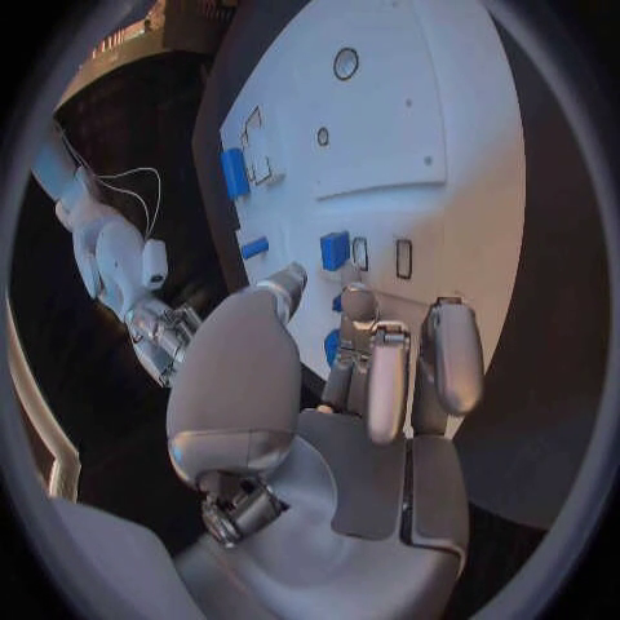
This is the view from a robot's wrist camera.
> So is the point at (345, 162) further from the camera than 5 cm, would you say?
yes
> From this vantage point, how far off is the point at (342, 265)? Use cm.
14.2 cm
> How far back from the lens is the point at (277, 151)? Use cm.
15.1 cm
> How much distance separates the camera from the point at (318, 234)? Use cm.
16.4 cm
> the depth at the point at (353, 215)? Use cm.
13.0 cm
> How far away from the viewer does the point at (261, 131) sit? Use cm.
14.3 cm
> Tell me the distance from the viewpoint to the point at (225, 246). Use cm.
40.4 cm
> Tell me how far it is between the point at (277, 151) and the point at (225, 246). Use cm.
31.4 cm
